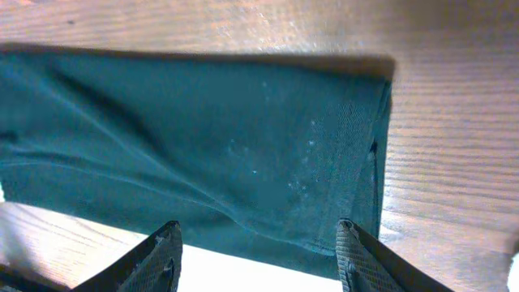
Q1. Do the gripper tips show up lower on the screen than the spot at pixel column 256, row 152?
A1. Yes

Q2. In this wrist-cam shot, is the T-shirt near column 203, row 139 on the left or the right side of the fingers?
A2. Left

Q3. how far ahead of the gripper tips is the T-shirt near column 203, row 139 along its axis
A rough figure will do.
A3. 0.12m

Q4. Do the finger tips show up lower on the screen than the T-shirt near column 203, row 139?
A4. Yes

